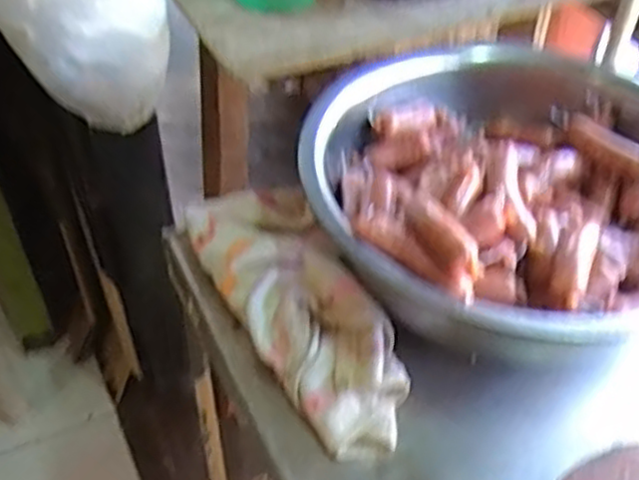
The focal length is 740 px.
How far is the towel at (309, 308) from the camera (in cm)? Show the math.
Opposite edges: (218, 198), (394, 451)
Actual span ≈ 27.1 cm
Apparent span = √((394 − 218)² + (451 − 198)²) = 308 px
Distance from the camera = focal length × actual span / apparent span = 740 × 27.1 / 308 = 65.1 cm
